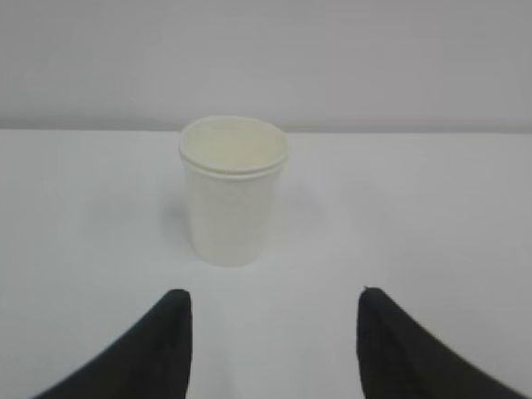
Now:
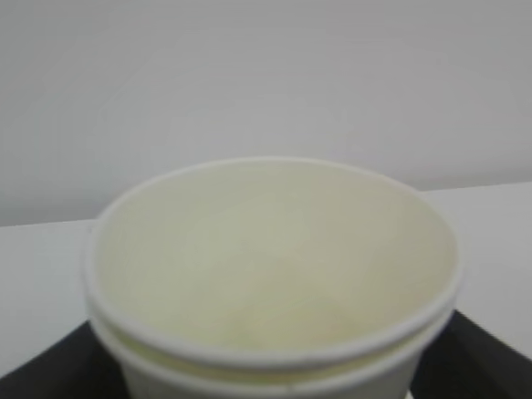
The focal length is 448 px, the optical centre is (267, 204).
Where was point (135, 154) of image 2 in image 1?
[170, 98]
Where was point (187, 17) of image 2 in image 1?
[206, 26]
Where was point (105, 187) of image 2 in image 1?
[151, 116]
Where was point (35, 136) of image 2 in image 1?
[116, 84]
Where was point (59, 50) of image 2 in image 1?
[136, 40]
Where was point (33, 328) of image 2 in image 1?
[128, 181]
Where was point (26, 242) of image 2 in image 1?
[113, 143]
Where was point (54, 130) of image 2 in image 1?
[127, 81]
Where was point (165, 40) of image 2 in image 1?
[193, 38]
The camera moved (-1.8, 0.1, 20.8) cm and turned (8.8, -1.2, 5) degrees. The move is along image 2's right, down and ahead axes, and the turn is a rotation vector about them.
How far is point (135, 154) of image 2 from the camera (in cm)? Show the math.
In image 1: (170, 98)
Lens distortion: small
Without the rotation = (170, 98) rotated by (-8.8, 1.2, -5) degrees = (176, 177)
Parallax in x = 176 − 135 = 41 px
Pixels from centre = 176 − 267 = -91 px
Depth = (focal length × move right − pixels from centre × move ahead) ÷ parallax = (448 × (-1.8) − (-91) × 20.8) ÷ 41 = (-806.4 − (-1892.8)) ÷ 41 = 1086.4 ÷ 41 = 26.5 cm
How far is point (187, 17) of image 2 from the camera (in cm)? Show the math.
In image 1: (206, 26)
Lens distortion: small
Without the rotation = (206, 26) rotated by (-8.8, 1.2, -5) degrees = (206, 107)
Parallax in y = 107 − 17 = 90 px
Pixels from centre = 107 − 204 = -97 px
Depth = (focal length × move down − pixels from centre × move ahead) ÷ parallax = (448 × 0.1 − (-97) × 20.8) ÷ 90 = (44.8 − (-2017.6)) ÷ 90 = 2062.4 ÷ 90 = 22.9 cm
